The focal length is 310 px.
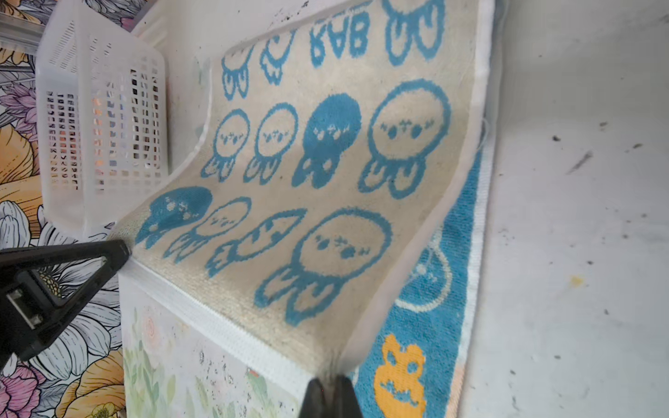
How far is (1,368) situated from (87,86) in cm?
26.2

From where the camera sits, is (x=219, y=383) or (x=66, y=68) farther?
(x=66, y=68)

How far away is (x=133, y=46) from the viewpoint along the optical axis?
38.2 centimetres

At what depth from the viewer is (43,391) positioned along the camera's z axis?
58.8 centimetres

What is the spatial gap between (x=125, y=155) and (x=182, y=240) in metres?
0.223

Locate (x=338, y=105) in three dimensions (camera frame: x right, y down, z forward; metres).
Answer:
(0.003, -0.066, 0.214)

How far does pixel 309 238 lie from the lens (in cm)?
17.3

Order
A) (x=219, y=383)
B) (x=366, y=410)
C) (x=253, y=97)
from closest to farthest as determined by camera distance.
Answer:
1. (x=366, y=410)
2. (x=253, y=97)
3. (x=219, y=383)

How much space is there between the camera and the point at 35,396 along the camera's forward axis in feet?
1.902

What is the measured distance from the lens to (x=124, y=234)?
9.93 inches

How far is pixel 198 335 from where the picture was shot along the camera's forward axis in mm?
399

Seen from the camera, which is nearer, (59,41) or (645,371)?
(645,371)

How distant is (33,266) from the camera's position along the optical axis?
210 mm

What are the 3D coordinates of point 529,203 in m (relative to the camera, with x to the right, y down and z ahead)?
(0.096, -0.002, 0.154)

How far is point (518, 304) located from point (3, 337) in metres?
0.311

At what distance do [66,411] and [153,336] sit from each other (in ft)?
1.061

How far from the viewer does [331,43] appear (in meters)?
0.216

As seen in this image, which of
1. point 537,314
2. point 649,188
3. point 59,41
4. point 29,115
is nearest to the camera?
point 649,188

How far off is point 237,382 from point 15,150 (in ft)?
1.973

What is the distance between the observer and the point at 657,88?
0.125 metres

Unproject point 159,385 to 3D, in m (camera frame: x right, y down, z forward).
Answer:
(-0.289, 0.274, 0.503)

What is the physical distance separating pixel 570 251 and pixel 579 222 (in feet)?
0.043

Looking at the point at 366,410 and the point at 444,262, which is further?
the point at 366,410
